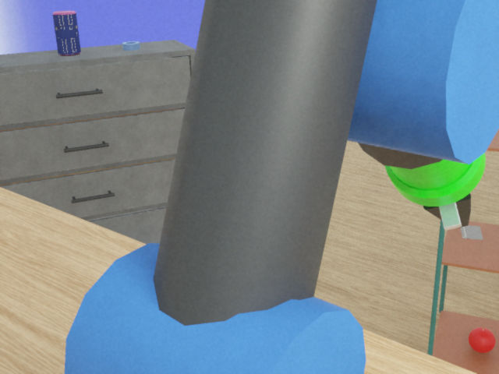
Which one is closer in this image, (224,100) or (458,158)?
(224,100)

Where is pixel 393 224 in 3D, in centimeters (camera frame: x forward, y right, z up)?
(254.9, 59.4, -15.3)

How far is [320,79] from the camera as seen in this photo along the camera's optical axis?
26.1 cm

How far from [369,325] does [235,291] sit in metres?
1.710

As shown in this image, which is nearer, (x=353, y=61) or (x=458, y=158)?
(x=353, y=61)

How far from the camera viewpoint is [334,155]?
0.912 feet

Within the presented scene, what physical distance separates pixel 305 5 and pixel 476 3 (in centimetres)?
8.1

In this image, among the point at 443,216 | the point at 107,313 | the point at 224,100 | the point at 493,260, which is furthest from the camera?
the point at 493,260

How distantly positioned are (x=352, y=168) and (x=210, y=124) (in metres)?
2.952

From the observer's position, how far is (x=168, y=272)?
0.920 ft

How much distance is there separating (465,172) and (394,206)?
7.692 ft

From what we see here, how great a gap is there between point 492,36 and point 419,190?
15.5cm

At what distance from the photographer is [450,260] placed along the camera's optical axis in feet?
5.224

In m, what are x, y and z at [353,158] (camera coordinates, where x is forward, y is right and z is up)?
(3.312, 0.558, 0.153)

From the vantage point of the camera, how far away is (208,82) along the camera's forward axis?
0.270 meters

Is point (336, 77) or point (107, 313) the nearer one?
point (336, 77)

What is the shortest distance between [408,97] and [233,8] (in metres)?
0.089

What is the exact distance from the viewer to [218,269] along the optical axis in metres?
0.267

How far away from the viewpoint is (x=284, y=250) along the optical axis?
0.880 ft

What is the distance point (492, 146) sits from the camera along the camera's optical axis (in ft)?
4.762

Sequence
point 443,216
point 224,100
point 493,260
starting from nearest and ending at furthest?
1. point 224,100
2. point 443,216
3. point 493,260

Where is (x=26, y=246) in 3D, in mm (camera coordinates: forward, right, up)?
(815, -294, -79)

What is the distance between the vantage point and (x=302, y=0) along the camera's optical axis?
0.254m
